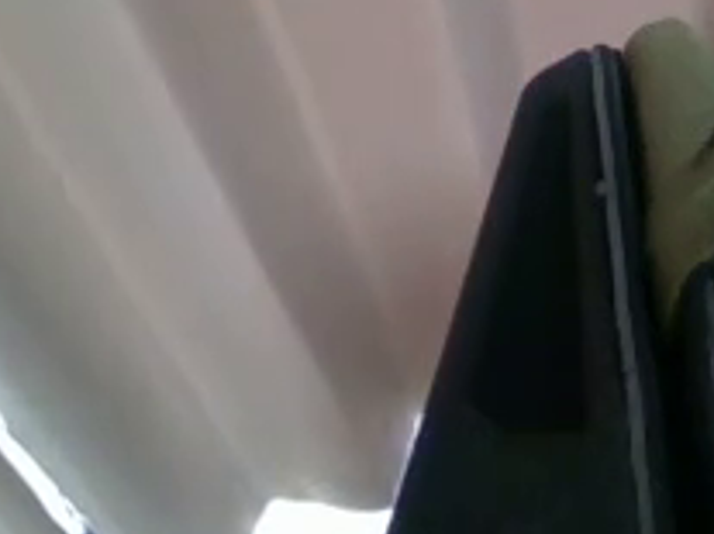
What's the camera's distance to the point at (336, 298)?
89 cm.
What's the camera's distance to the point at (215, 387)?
90 cm.
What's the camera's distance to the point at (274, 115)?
76 cm.
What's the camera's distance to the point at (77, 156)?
71 cm.
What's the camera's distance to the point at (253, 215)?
80 cm.
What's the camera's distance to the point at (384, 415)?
101 cm.
